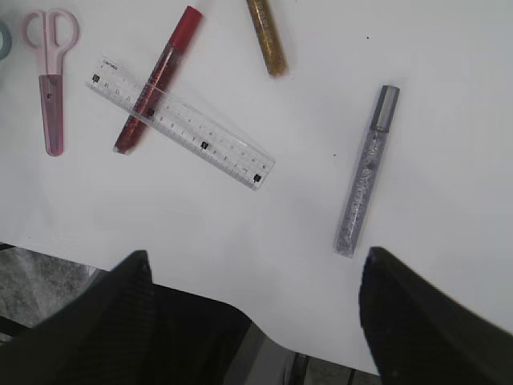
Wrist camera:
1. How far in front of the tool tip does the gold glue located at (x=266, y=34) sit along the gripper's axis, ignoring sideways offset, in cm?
Approximately 20.7cm.
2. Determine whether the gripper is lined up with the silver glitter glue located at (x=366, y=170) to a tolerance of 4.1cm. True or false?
False.
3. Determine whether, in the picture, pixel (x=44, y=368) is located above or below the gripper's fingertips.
In the picture, pixel (x=44, y=368) is below the gripper's fingertips.
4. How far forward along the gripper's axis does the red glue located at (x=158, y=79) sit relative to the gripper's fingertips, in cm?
21.7cm.
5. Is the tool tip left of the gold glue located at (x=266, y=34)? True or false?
True.
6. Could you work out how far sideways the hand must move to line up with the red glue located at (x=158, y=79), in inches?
It comes to 2.8in to the left.
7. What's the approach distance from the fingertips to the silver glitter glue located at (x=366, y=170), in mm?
The silver glitter glue located at (x=366, y=170) is 162mm ahead.
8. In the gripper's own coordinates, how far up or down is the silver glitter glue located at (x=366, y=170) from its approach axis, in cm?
For the arm to point straight at the silver glitter glue located at (x=366, y=170), its up/down shift in the gripper's frame is 4.1cm down.
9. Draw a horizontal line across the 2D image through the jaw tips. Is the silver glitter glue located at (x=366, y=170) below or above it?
The silver glitter glue located at (x=366, y=170) appears above the jaw tips in the 2D image.
